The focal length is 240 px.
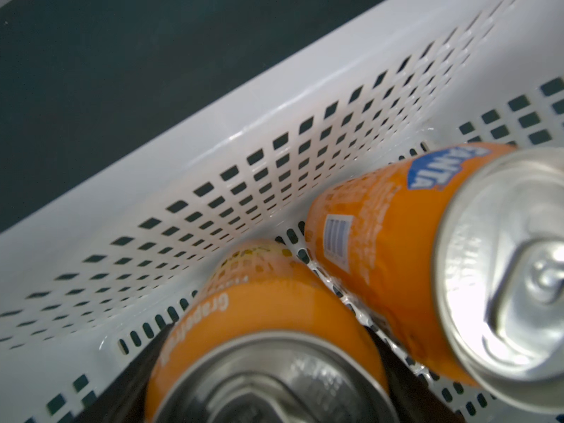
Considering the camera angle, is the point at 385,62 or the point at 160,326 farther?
the point at 160,326

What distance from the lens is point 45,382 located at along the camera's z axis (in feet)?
0.393

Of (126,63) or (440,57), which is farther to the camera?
(126,63)

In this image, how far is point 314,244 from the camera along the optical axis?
129 mm

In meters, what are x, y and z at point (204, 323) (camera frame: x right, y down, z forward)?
(-0.020, 0.027, 0.061)

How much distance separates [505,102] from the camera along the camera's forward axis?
12.4 cm

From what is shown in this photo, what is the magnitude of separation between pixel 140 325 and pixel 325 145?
0.157 m

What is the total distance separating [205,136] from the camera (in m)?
0.063

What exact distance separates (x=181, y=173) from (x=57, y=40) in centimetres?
18.9

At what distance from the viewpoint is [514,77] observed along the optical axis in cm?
11.6

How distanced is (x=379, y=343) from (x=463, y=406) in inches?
6.14

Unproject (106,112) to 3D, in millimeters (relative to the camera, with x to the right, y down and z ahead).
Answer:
(-122, -65, 156)

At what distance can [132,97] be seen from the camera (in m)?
0.158

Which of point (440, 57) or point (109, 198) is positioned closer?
point (109, 198)

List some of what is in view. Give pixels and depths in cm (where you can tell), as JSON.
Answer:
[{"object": "adjacent orange Fanta can", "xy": [383, 249]}, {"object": "small orange metal can", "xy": [262, 311], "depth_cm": 6.1}]

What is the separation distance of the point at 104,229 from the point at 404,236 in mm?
84

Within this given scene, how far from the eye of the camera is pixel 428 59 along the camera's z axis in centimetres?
9.2

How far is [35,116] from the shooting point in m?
0.151
